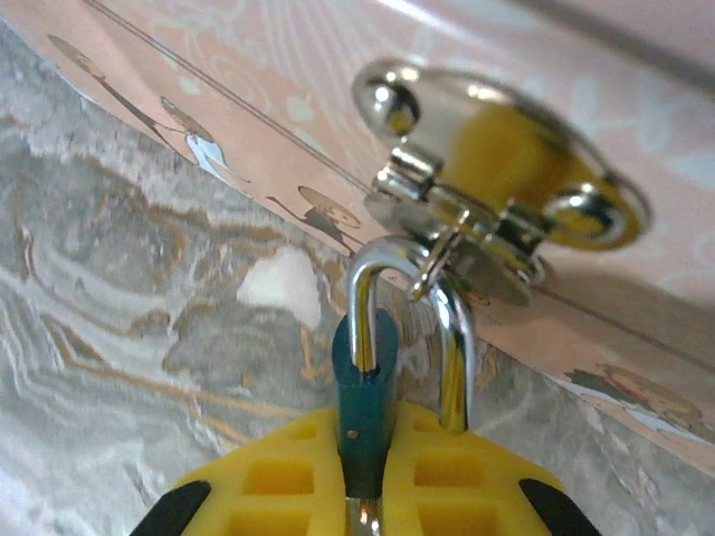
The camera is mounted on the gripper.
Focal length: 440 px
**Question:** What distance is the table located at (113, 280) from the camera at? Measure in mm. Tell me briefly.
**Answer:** That's 109 mm.

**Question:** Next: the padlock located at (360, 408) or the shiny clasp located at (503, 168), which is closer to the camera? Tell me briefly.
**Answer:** The shiny clasp, I think.

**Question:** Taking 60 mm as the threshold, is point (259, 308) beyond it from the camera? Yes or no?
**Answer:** Yes.

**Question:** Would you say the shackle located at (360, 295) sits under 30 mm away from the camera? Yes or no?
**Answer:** No.

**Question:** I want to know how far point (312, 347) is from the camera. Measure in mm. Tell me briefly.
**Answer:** About 103 mm from the camera.

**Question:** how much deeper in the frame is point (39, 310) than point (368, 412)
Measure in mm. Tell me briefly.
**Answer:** 35 mm behind.

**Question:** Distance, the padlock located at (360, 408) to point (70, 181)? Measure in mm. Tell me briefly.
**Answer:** Roughly 100 mm in a straight line.

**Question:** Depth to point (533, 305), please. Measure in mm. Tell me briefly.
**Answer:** It's 65 mm away.

